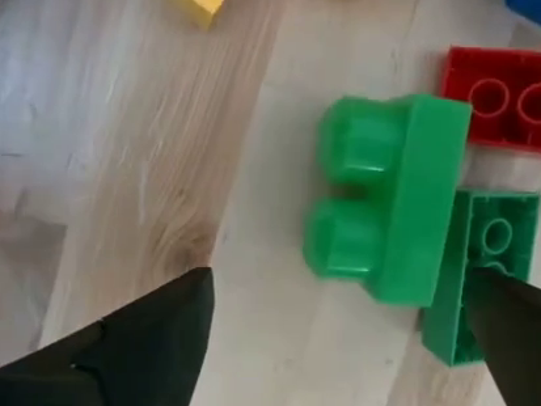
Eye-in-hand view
From the green brick at pixel (391, 198) to the surface at (363, 32) it is 6.0 cm.
The distance of the surface at (368, 341) from the surface at (119, 118) is about 12.0 cm.
The distance separating the surface at (354, 242) and the surface at (195, 101) is roughly 6.5 cm.
In this image, the depth of the green brick at pixel (391, 198) is roughly 12.3 cm.
Between the surface at (119, 118) and the surface at (368, 341), the object deeper in the scene is the surface at (368, 341).
From the lens, the surface at (167, 38) is about 12.9 cm away.
